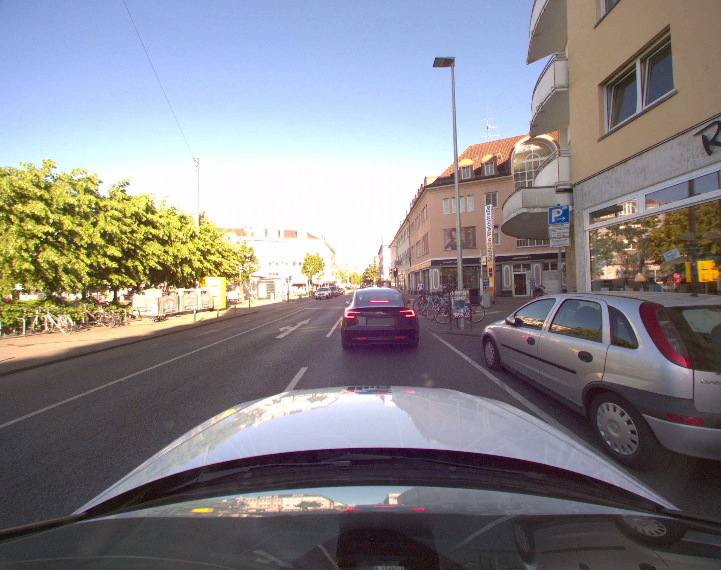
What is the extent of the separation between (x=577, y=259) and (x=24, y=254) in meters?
18.8

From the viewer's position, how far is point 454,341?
278 inches

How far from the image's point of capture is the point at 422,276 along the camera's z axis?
32.3 m

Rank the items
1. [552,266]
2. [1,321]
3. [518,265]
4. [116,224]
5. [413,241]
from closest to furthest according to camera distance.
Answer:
[1,321], [116,224], [552,266], [518,265], [413,241]

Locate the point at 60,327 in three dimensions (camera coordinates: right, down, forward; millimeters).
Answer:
(-11674, 1656, 10322)

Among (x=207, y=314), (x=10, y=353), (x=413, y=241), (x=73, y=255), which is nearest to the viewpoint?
(x=10, y=353)

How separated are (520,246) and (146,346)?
26966 mm

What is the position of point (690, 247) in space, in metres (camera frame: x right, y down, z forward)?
(10.43, -1.12, 8.65)

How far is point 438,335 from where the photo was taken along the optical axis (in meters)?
7.81

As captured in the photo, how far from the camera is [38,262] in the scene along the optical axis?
1015cm

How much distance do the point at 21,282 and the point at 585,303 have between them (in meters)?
16.9

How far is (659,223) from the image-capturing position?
1085 centimetres

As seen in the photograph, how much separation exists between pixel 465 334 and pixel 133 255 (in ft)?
54.4

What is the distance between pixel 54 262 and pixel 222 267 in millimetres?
10292

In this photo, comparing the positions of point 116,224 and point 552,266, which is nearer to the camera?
point 116,224

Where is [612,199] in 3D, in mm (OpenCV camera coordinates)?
(6639, -2213, 7246)

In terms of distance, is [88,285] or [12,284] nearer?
[12,284]

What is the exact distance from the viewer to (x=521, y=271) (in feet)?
80.8

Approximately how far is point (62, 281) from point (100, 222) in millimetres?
2868

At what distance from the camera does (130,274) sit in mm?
14207

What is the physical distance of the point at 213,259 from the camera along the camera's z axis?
63.7 ft

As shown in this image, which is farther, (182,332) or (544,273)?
(544,273)

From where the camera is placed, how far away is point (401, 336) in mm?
5822
